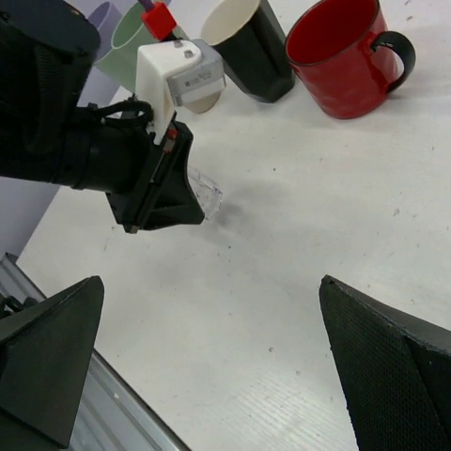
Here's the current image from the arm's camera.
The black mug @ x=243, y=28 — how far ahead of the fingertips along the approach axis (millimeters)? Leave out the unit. 314
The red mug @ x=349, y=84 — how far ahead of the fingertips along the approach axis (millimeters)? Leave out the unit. 238
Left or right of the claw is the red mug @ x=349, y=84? right
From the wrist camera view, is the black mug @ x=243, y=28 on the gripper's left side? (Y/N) N
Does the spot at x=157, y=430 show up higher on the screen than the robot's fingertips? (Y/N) N
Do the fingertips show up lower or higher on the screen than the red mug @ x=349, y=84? lower
